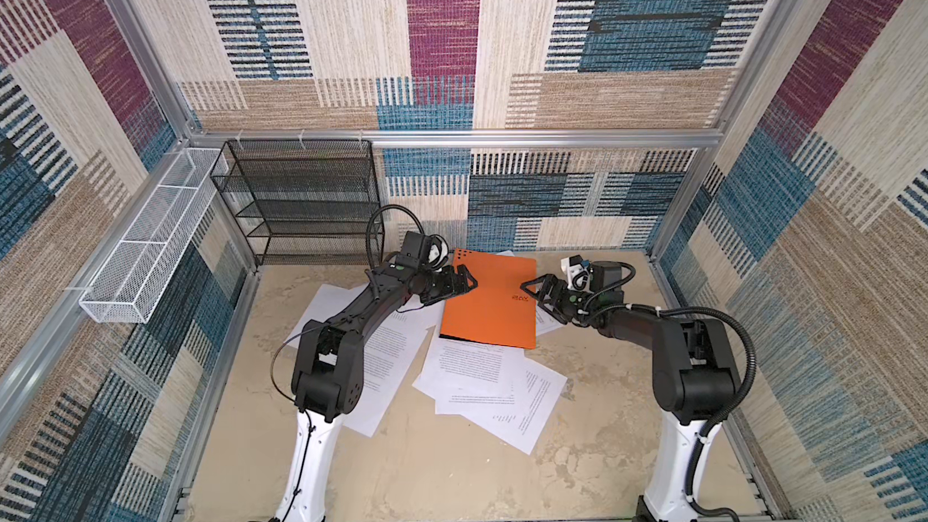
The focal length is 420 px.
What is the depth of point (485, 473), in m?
0.851
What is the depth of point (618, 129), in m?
0.979
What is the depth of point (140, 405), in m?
0.805
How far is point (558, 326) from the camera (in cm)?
104.8
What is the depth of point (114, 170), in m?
0.752
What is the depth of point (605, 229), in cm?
121.8
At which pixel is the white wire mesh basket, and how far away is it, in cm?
(124, 287), 71.3 cm
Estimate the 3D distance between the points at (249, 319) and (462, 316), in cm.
56.1
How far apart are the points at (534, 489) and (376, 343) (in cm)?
48.1
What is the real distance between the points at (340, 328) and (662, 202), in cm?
96.6
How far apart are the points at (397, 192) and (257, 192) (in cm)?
36.0
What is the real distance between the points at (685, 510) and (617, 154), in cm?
78.4
